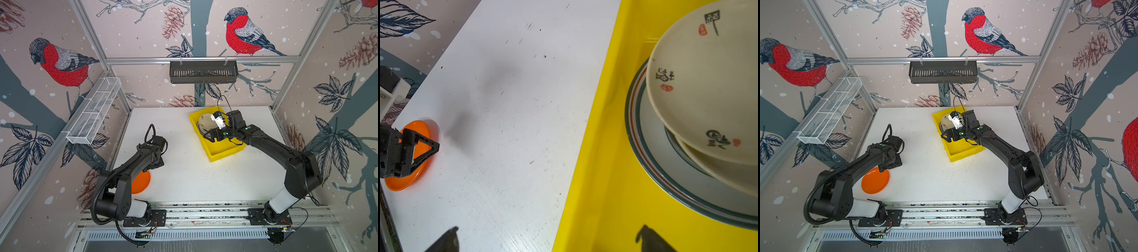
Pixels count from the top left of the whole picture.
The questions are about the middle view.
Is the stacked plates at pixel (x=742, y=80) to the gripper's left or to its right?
right
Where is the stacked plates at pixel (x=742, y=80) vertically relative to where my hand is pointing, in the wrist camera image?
4.0 centimeters up
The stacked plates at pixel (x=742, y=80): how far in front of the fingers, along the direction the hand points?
around 11.8 centimeters
